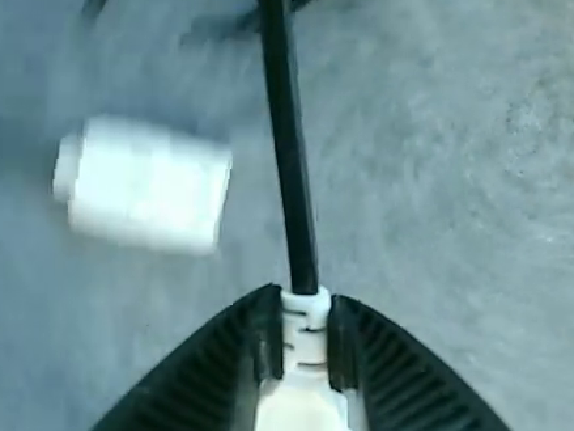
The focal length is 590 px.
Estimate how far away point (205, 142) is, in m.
0.23
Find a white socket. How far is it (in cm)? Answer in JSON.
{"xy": [144, 184], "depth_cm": 22.9}
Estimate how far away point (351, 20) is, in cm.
24.1
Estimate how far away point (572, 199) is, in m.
0.27
